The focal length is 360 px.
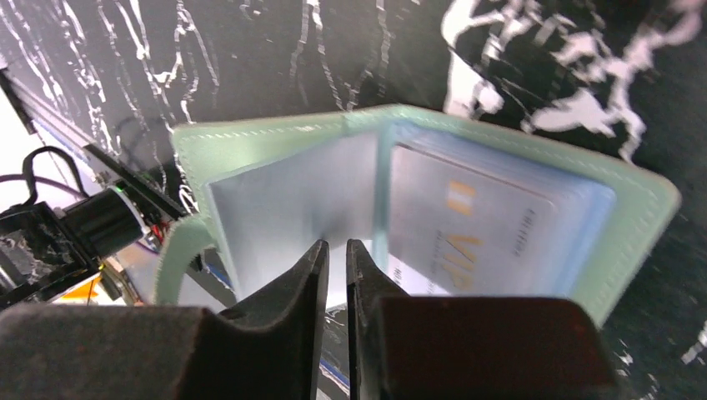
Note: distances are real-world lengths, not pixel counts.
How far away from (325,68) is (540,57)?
0.253 ft

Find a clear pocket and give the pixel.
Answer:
[293, 217]

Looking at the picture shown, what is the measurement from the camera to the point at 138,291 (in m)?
0.743

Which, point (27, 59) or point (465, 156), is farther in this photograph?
point (27, 59)

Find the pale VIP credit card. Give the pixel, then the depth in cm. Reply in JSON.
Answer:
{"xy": [467, 229], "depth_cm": 12.0}

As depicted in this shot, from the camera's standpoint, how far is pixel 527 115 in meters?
0.104

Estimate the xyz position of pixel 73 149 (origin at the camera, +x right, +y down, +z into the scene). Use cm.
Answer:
(-36.5, -7.1, 46.6)

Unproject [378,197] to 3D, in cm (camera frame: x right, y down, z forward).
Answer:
(1.0, -0.3, 14.8)

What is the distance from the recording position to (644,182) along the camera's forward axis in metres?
0.093

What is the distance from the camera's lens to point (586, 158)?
9.9 cm

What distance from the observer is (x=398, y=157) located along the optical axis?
12.6 centimetres

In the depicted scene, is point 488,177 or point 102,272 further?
point 102,272

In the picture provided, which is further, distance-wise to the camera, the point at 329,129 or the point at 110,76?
the point at 110,76

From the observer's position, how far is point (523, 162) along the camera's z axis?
0.353ft

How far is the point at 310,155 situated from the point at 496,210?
0.066 m

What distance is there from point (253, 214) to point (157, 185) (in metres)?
0.245

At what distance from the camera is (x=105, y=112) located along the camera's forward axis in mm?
320

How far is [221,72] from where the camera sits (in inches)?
7.19

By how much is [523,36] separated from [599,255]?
0.066 m
